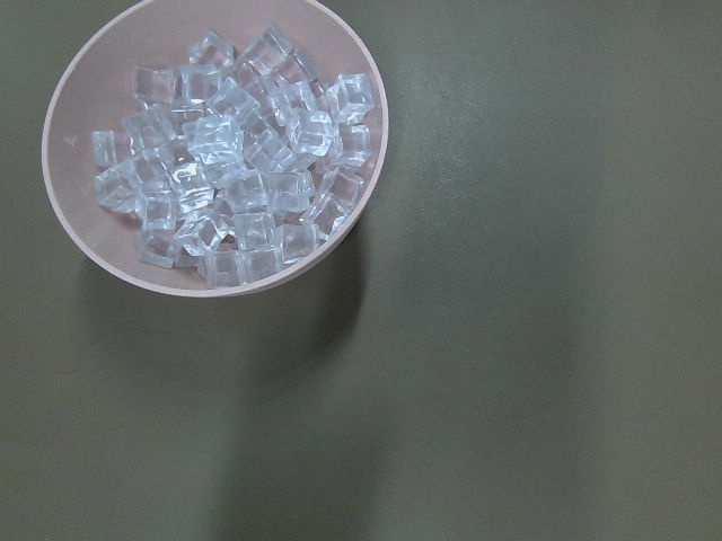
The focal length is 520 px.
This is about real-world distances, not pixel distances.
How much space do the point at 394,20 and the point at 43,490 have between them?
0.431m

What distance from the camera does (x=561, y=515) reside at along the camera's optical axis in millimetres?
331

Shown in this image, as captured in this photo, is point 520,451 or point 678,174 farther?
point 678,174

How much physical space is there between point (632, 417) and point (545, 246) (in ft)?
0.417

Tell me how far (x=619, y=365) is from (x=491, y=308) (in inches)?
3.65

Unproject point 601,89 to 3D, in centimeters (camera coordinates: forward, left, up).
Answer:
(40.1, -18.4, 13.8)

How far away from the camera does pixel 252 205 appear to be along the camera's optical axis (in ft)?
1.068

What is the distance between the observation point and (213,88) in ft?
1.137

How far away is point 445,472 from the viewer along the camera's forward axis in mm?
339

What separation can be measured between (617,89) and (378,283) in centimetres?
23.9

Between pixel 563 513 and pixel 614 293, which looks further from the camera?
pixel 614 293

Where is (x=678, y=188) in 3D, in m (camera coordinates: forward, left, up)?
(0.379, -0.230, 0.058)

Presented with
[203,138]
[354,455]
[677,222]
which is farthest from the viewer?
[677,222]

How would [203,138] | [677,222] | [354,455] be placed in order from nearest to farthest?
[203,138] < [354,455] < [677,222]

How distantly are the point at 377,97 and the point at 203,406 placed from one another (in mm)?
232

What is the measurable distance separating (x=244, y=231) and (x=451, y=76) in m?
0.211

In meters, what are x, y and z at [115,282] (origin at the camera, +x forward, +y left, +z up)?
(0.379, 0.179, -0.010)

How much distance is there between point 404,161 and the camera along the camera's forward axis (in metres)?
0.393

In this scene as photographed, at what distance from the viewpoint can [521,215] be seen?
0.379m

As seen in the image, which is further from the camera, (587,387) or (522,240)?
(522,240)

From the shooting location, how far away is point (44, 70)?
16.80 inches

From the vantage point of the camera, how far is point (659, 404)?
0.345 m

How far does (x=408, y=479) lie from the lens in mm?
339
